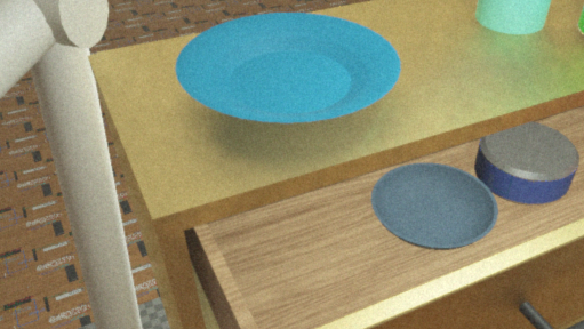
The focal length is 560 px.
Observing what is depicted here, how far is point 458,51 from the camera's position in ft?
1.468

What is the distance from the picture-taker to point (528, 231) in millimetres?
443

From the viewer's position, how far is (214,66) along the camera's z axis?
41.4 centimetres

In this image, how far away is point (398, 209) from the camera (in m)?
0.462

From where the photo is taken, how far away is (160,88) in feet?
1.349

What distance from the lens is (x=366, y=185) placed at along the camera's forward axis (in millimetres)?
494
